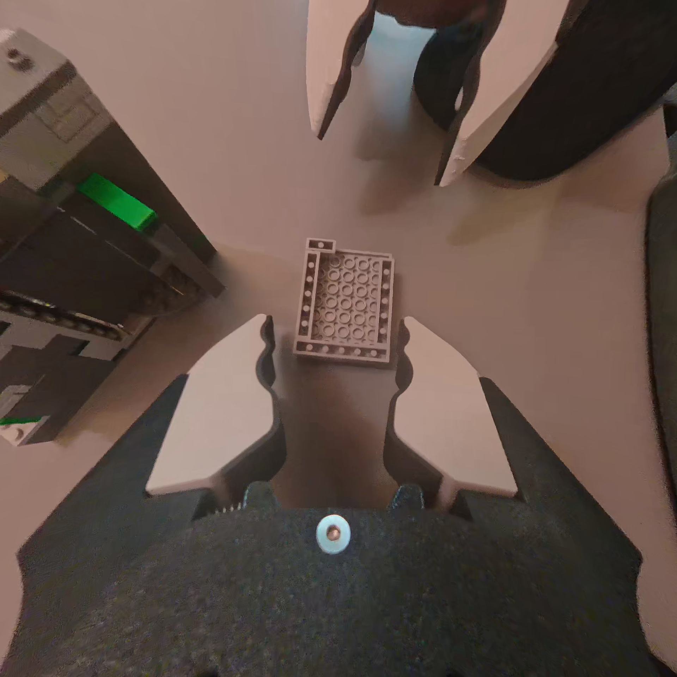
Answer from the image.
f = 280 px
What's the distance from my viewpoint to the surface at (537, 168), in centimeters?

That's 17.3 centimeters.

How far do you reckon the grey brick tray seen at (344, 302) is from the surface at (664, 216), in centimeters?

I'd say 19.4 centimeters.

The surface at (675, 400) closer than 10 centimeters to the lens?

No

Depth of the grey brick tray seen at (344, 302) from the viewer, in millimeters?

It's about 150 millimeters away.

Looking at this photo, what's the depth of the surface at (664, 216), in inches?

6.5 inches or so.

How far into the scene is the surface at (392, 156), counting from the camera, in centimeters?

About 18.3 centimeters.

